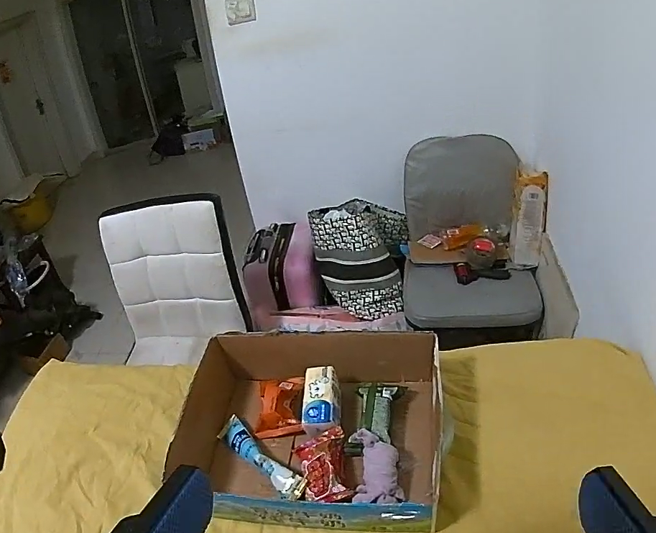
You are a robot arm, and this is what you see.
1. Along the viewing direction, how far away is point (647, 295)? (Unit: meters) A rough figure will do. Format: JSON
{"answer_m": 0.57}
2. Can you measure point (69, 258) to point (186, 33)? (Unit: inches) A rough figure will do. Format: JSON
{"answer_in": 101}
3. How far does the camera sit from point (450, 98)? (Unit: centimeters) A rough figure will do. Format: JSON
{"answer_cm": 122}
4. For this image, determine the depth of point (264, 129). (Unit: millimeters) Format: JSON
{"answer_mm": 1395}
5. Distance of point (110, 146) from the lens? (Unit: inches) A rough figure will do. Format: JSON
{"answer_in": 185}
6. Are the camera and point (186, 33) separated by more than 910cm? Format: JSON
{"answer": false}
